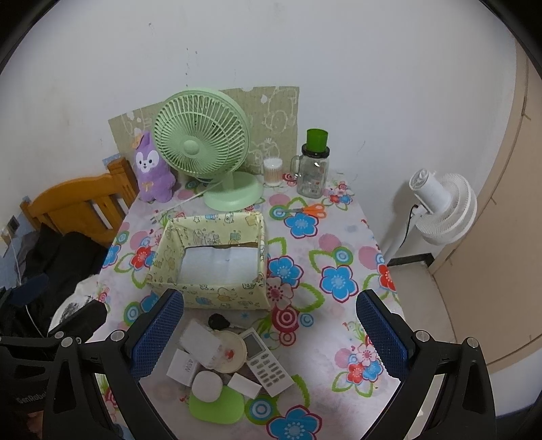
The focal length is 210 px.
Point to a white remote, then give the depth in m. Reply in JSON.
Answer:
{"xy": [268, 364], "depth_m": 0.279}

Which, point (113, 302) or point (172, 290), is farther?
point (113, 302)

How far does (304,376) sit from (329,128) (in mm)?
626

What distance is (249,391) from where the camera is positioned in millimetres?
237

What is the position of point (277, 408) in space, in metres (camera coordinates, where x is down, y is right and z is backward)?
(0.278, 0.013, -0.240)

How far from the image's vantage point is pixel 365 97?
1.556ft

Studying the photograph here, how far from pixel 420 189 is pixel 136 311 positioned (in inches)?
33.48

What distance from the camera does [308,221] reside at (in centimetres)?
50.9

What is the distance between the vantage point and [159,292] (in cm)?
30.8

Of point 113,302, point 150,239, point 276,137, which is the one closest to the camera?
point 113,302

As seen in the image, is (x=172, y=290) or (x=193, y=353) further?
(x=193, y=353)

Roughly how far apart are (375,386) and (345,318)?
5.69 inches

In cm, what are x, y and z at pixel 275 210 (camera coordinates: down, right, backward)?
(-5.6, 1.6, -54.1)

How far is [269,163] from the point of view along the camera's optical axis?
0.568 metres

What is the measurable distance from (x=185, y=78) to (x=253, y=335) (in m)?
0.620

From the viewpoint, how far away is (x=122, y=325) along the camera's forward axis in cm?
32.6

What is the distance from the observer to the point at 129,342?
6.0 centimetres

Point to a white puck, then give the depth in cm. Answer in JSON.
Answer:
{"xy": [207, 386], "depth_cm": 24.7}

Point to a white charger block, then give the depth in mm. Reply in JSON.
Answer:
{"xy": [183, 366], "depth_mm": 266}

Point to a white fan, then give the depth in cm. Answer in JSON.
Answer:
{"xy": [440, 206], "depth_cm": 53.3}

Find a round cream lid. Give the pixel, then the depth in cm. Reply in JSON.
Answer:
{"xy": [230, 352], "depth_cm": 28.5}

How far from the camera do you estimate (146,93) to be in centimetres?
41.9
